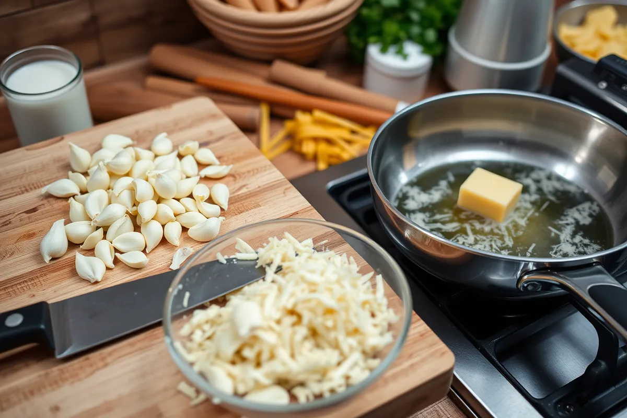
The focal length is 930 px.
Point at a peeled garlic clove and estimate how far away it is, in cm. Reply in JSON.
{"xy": [269, 395], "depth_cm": 53.2}
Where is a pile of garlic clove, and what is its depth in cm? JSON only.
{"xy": [135, 201], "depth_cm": 67.1}
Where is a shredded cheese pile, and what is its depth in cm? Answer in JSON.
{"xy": [291, 326], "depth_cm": 54.8}
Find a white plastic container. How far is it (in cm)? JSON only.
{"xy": [397, 71], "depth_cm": 85.8}
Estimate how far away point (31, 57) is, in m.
0.774
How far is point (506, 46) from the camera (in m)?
0.837
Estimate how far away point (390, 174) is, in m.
0.752
